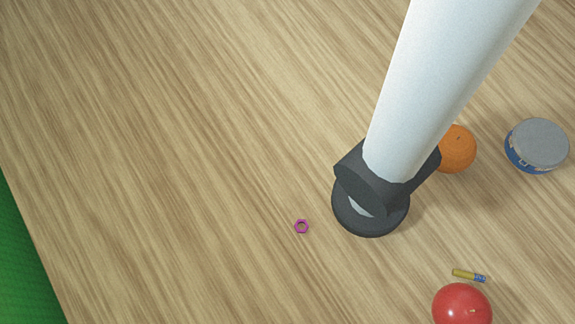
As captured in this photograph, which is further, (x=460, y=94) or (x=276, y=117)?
(x=276, y=117)

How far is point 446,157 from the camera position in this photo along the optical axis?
2.037 ft

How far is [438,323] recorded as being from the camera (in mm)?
556

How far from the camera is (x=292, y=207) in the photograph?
662 mm

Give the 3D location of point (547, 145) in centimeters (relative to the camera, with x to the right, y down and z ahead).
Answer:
(39.0, -2.4, 64.9)

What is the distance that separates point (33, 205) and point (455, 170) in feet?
2.119

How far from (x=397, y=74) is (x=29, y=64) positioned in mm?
714

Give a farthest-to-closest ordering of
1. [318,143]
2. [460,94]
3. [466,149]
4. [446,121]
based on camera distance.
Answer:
1. [318,143]
2. [466,149]
3. [446,121]
4. [460,94]

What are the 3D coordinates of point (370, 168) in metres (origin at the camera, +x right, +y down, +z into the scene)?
(0.090, 0.007, 0.471)

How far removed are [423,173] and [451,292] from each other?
0.175 metres

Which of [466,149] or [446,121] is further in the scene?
[466,149]

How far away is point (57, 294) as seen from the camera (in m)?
0.626

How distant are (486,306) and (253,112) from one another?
443mm

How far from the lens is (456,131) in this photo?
625 mm

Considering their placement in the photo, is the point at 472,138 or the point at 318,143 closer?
the point at 472,138

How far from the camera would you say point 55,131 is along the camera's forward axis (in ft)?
2.368

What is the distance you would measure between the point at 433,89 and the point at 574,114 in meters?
0.549

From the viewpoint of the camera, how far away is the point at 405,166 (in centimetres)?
42.7

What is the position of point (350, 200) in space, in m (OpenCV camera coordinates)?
(0.090, 0.055, 0.620)

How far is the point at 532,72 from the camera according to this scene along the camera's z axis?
73.5 centimetres

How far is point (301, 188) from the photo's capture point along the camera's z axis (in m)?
0.673

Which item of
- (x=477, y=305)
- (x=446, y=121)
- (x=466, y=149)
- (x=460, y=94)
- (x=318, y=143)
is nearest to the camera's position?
(x=460, y=94)

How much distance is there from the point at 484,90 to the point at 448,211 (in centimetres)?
22.5
